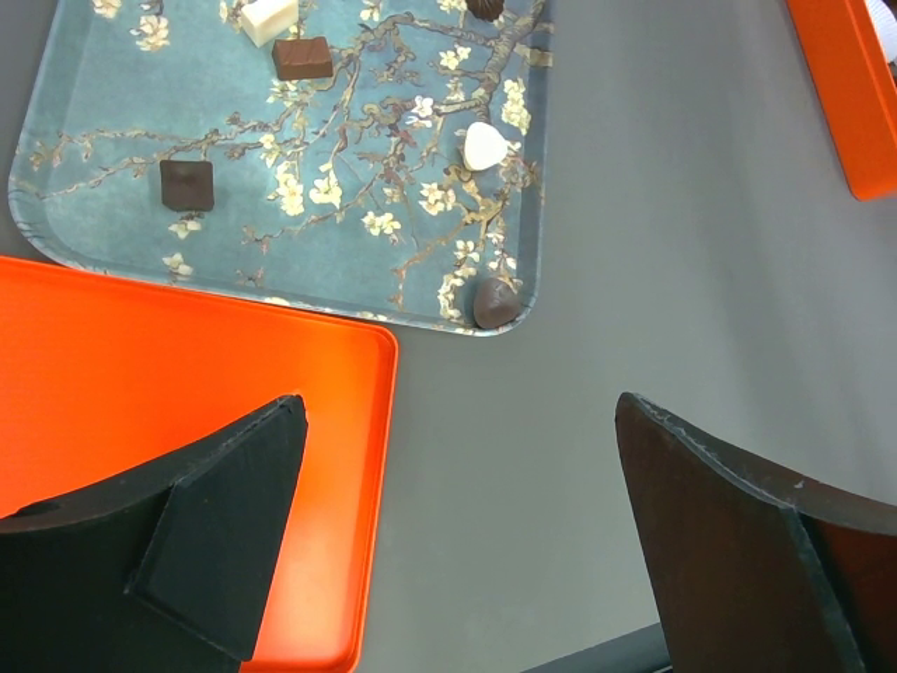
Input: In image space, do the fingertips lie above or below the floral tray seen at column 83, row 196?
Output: below
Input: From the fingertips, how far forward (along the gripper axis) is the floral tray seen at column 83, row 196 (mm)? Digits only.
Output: 171
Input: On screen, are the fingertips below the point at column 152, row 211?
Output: yes
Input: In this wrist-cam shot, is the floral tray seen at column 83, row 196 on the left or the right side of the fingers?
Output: left
